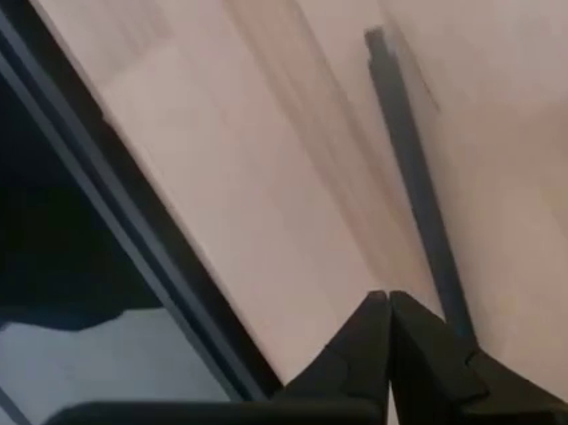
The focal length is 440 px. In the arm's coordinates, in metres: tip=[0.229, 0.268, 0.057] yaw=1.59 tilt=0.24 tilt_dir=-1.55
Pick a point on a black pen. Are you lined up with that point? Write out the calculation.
Black pen: at (413, 175)
Going straight down, the gripper lands at: (415, 224)
Offset right in the image ≈ -0.002 m
Offset up in the image ≈ 0.019 m
Image right, in the arm's axes = (cos(yaw), sin(yaw)) = (cos(1.59), sin(1.59)) = (-0.019, 1.000)
Image up, in the arm's axes = (-sin(yaw), cos(yaw)) = (-1.000, -0.019)
Move = offset right · image right + offset up · image up = -0.002 · (-0.019, 1.000) + 0.019 · (-1.000, -0.019) = (-0.019, -0.002) m
Target = tip + move = (0.229, 0.268) + (-0.019, -0.002) = (0.210, 0.266) m
Distance to move = √((-0.019)² + (-0.002)²) = 0.019 m
Lined up (within 0.02 m)? 0.019 < 0.02, so yes
